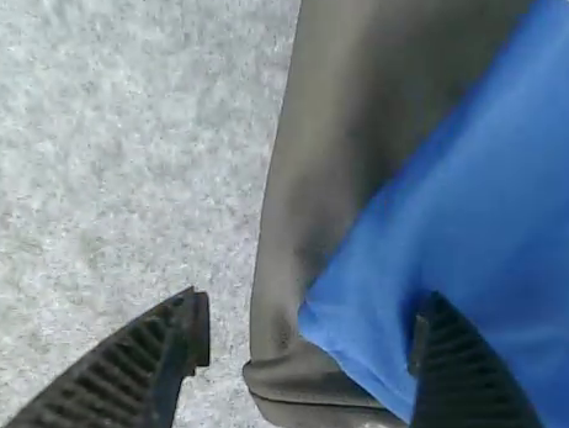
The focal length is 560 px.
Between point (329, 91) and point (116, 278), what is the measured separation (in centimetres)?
9.7

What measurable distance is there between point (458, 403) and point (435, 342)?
0.019 m

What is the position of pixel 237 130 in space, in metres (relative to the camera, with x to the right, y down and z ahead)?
(-0.014, -0.024, 0.163)

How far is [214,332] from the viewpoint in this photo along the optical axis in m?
0.193

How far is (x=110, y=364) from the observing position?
0.101m

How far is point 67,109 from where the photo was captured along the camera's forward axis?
159mm

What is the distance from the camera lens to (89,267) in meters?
0.181

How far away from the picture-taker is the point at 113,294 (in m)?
0.185

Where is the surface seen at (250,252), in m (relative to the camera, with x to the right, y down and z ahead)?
(-0.011, 0.012, 0.180)

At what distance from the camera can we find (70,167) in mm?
167

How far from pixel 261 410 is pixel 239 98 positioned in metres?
0.088

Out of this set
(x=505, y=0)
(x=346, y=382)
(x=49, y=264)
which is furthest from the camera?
(x=49, y=264)

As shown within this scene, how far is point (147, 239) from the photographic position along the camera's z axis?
0.581ft

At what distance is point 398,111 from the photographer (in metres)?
0.134

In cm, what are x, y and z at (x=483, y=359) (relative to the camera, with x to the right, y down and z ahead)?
(3.7, 2.7, 10.7)

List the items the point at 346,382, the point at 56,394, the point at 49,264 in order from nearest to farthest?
1. the point at 56,394
2. the point at 346,382
3. the point at 49,264

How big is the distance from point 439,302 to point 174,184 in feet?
0.279

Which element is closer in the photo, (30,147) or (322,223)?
(322,223)

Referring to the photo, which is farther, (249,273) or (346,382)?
(249,273)

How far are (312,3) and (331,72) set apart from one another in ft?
0.052

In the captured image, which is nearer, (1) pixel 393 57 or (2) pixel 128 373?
(2) pixel 128 373

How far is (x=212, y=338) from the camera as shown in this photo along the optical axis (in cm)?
19.4

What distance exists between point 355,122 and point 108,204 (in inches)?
3.26
